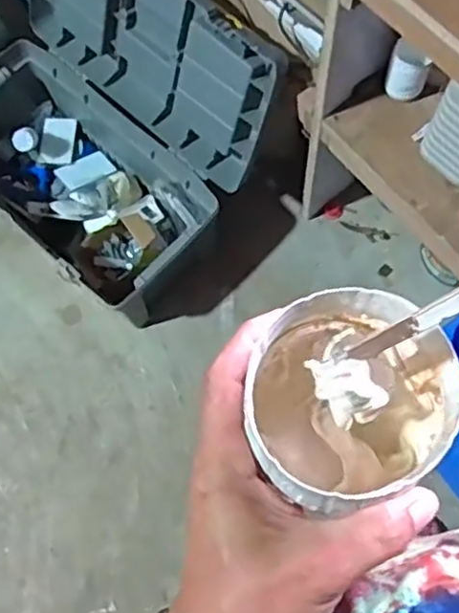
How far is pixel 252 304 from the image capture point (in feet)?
4.815

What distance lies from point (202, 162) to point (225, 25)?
269mm

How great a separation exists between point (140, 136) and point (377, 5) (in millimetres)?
663

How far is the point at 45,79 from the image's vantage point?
1466mm

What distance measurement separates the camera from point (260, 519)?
295mm

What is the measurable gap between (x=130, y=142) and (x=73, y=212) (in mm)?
198

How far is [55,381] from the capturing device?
1432mm

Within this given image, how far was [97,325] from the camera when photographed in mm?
1438

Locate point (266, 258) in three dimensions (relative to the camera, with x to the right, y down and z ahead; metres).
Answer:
(0.080, -0.105, 1.487)

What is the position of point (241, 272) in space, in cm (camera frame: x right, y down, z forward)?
(2.6, -7.6, 150.2)

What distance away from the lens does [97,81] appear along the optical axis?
137.4cm

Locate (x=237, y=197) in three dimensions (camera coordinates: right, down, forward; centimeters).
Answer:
(1.7, -23.9, 148.4)

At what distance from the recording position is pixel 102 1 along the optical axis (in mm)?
1262

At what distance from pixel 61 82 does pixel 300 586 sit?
52.42 inches

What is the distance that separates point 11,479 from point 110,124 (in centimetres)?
75.7

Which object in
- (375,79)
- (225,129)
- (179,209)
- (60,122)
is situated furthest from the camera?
(60,122)

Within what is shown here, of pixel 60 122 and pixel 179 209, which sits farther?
pixel 60 122

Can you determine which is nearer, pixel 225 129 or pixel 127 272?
pixel 225 129

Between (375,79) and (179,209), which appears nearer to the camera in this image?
(375,79)

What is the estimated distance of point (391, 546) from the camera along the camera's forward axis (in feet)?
0.958

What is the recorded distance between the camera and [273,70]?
1067 millimetres

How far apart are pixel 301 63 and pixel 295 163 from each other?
0.342 m

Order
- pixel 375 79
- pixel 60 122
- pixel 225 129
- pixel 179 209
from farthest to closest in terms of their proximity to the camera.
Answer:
pixel 60 122 → pixel 179 209 → pixel 225 129 → pixel 375 79
